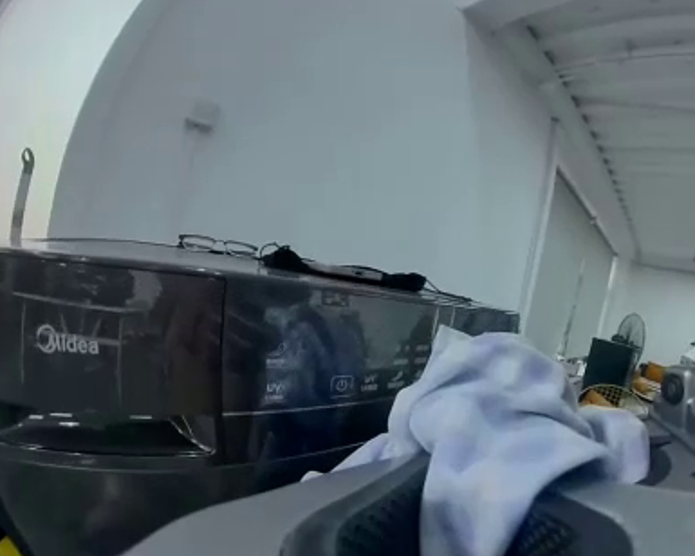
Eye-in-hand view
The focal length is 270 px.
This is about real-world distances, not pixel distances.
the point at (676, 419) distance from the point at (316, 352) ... 0.243 m.
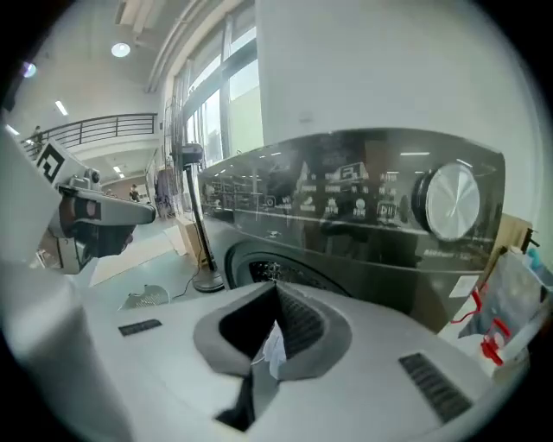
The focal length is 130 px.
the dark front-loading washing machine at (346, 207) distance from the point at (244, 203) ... 0.144 m.
